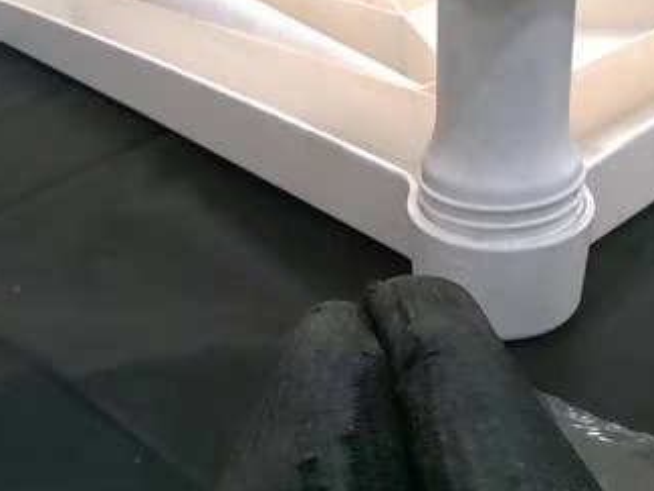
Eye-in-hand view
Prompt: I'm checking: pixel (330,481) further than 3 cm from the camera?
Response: Yes.

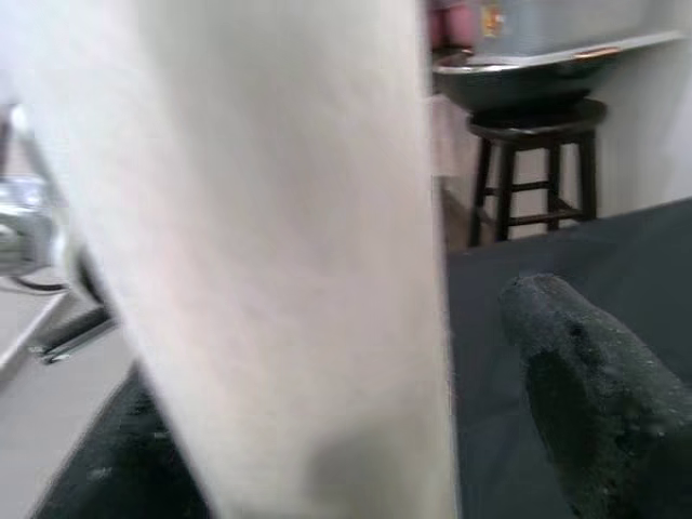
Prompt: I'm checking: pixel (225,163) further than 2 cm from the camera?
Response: Yes.

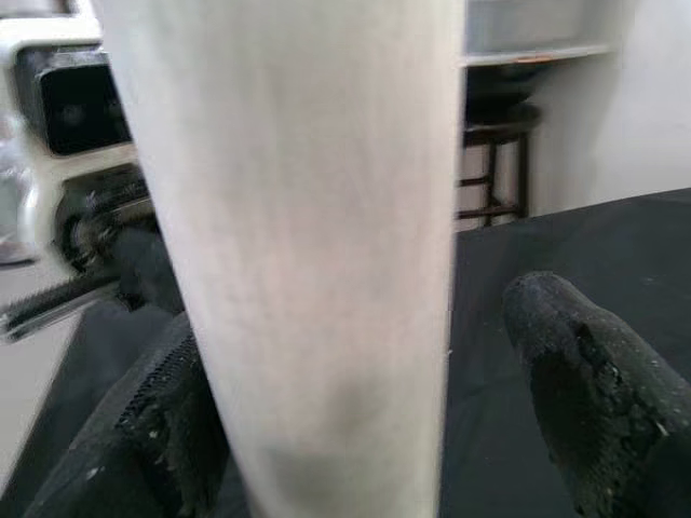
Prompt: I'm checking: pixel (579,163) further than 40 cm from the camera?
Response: Yes.

